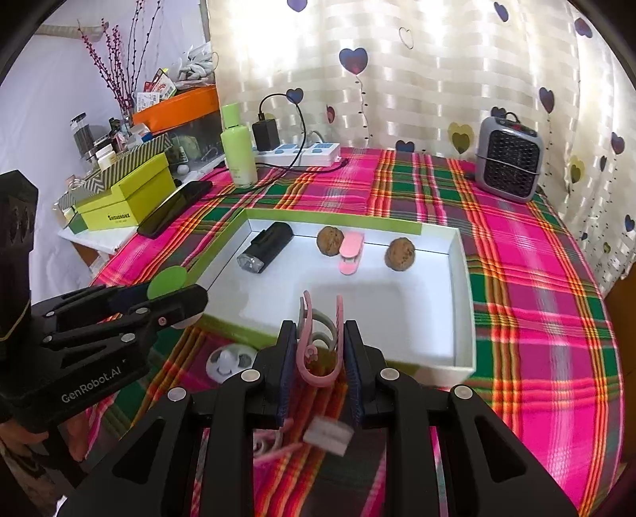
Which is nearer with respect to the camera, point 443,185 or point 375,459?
point 375,459

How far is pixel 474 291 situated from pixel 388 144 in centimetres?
41.5

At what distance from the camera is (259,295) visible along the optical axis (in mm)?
226

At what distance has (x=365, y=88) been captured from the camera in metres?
0.417

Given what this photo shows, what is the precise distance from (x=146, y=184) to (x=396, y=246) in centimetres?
47.4

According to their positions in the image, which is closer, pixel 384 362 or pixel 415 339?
pixel 384 362

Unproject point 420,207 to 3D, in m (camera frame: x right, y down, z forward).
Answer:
(0.138, -0.078, 0.297)

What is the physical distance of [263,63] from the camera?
1.438 feet

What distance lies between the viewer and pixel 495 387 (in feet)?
0.430

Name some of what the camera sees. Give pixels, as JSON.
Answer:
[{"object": "pink clip", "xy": [318, 342]}]

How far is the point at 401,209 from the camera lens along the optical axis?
298 millimetres

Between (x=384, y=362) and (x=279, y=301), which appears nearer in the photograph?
(x=384, y=362)

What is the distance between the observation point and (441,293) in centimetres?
20.1

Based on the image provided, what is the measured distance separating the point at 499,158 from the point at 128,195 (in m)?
0.645

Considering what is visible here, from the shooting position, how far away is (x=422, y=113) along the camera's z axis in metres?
0.422

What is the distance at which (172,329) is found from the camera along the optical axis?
20.7cm

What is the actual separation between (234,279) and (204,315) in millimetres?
76

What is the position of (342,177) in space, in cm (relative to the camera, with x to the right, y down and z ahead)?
(4.4, -15.0, 38.8)
